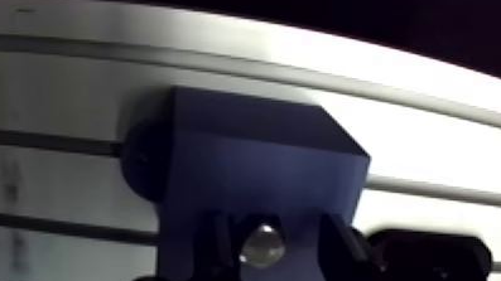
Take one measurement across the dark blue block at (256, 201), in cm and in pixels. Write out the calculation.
Physical span: about 7.3 cm
Edge pixels: (167, 189), (352, 215)
Span in the image = sqrt((352 - 167)^2 + (215 - 189)^2) = 187 px
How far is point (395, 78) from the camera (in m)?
0.231
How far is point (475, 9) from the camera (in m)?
0.216
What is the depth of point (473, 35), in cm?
22.2
